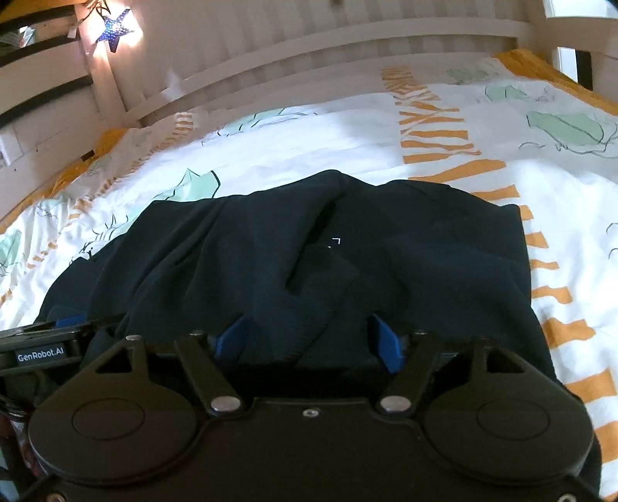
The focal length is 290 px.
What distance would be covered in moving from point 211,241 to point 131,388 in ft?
0.453

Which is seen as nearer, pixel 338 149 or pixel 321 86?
pixel 338 149

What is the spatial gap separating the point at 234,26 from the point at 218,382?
4.049 feet

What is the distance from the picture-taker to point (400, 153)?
1.014 ft

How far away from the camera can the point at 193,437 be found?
0.144ft

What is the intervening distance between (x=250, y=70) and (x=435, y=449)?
3.963ft

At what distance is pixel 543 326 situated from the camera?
10.7cm

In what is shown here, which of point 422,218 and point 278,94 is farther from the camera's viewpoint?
point 278,94

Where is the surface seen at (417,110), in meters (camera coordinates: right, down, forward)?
(0.182, -0.247, 0.431)

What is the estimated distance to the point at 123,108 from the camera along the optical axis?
109.3cm

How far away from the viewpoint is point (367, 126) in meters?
0.416

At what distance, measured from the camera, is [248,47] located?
891 millimetres

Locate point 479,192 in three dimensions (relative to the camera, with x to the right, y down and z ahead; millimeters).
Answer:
(140, -51, 209)

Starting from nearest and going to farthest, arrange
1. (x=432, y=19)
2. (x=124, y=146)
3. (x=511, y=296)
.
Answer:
(x=511, y=296), (x=432, y=19), (x=124, y=146)

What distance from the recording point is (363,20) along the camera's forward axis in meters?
0.757

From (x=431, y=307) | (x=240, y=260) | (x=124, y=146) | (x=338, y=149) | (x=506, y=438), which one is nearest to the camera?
(x=506, y=438)

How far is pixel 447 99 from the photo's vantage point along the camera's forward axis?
47.7cm

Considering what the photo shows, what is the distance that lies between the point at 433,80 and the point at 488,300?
0.750m

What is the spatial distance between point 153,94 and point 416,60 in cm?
114.1

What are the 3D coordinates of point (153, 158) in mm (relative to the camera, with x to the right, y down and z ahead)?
(-513, -308, 792)

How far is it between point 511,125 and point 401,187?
265 millimetres

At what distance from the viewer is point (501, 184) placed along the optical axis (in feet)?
0.665
